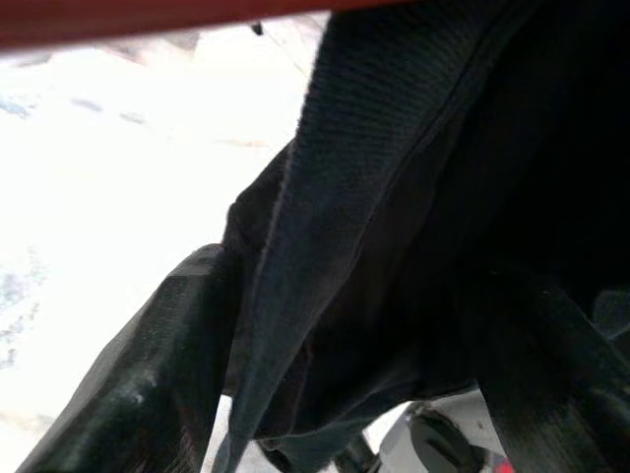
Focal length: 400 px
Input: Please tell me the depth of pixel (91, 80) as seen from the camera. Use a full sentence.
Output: Measured from the camera, pixel (91, 80) is 0.845 m away.
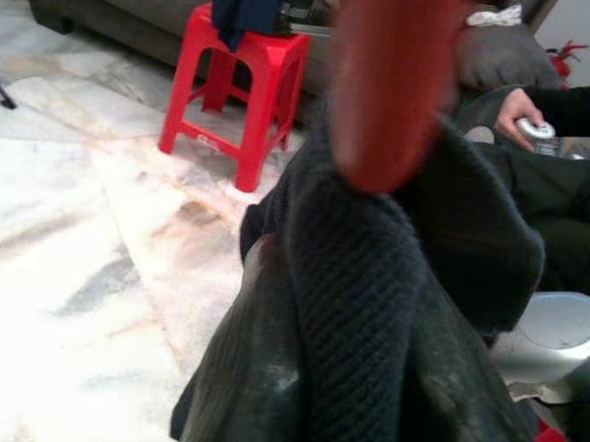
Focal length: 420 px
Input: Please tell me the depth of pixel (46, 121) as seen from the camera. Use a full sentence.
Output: Measured from the camera, pixel (46, 121) is 1.105 m away.
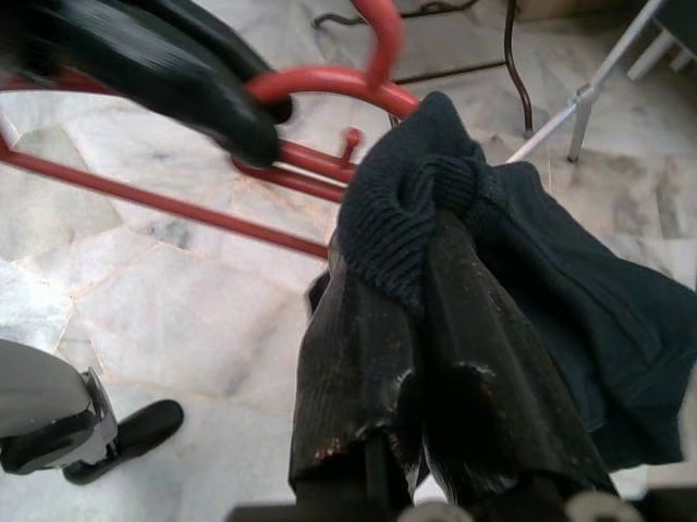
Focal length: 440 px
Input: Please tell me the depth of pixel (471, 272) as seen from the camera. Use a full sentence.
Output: Measured from the camera, pixel (471, 272) is 0.065 m away.
